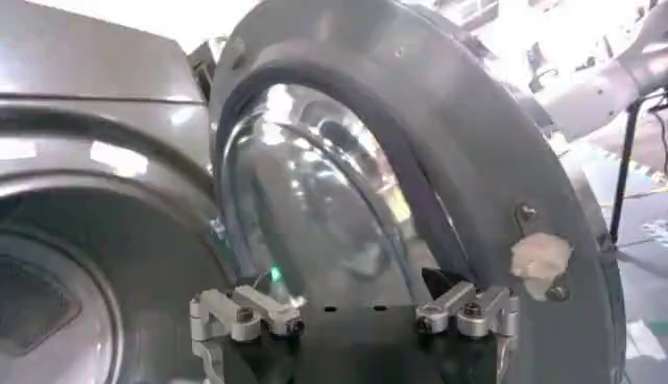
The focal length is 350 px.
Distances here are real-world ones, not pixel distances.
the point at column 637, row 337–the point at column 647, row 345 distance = 32mm
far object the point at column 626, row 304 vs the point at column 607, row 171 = The point at column 607, row 171
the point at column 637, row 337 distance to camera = 811mm
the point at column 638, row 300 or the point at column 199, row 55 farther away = The point at column 638, row 300
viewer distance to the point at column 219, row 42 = 747mm
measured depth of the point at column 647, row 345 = 780mm
